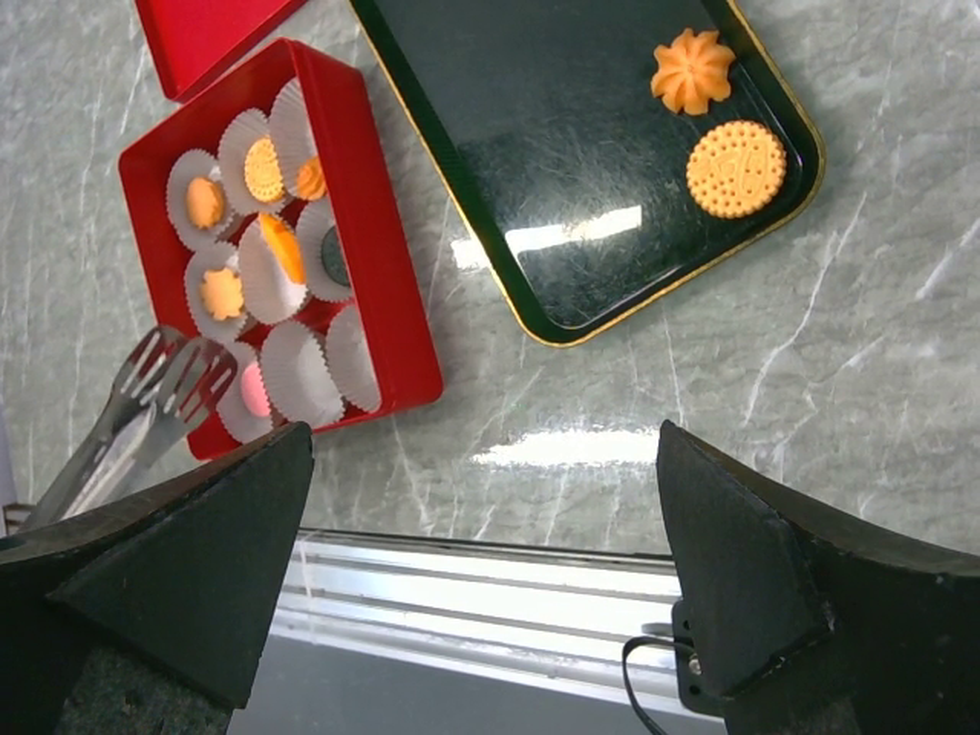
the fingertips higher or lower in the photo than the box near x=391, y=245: Lower
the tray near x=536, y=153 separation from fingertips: 10.4 in
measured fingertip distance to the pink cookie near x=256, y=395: 15.5 in
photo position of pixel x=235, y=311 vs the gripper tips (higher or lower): Higher
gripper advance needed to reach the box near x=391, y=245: 9.4 in
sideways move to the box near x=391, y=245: Left: 2.8 in
